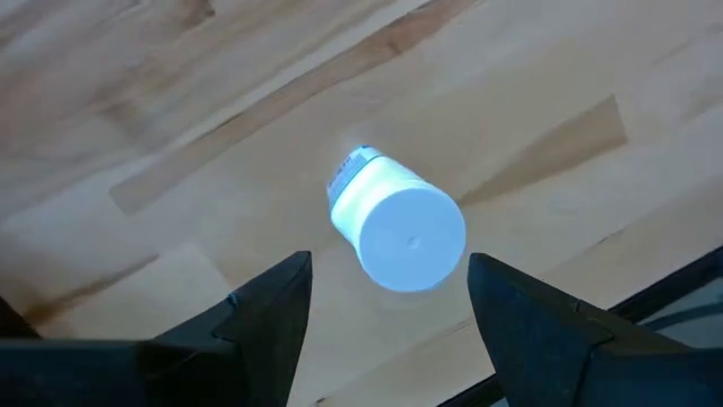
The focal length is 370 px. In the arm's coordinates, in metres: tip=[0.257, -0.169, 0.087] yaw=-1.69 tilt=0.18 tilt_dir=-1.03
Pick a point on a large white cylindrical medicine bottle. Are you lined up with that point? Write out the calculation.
Large white cylindrical medicine bottle: pixel (394, 221)
Going straight down, the gripper lands at: (385, 248)
Gap right in the image ≈ 0.003 m
Gap up in the image ≈ 0.009 m
Image right, in the arm's axes = (cos(yaw), sin(yaw)) = (cos(-1.69), sin(-1.69)) = (-0.119, -0.993)
Image up, in the arm's axes = (-sin(yaw), cos(yaw)) = (0.993, -0.119)
Move = gap right * image right + gap up * image up = 0.003 * (-0.119, -0.993) + 0.009 * (0.993, -0.119) = (0.009, -0.004) m
Target = tip + move = (0.257, -0.169) + (0.009, -0.004) = (0.266, -0.173) m
Distance to move = sqrt(0.009^2 + (-0.004)^2) = 0.010 m
Lined up (within 0.02 m)? 0.010 < 0.02, so yes
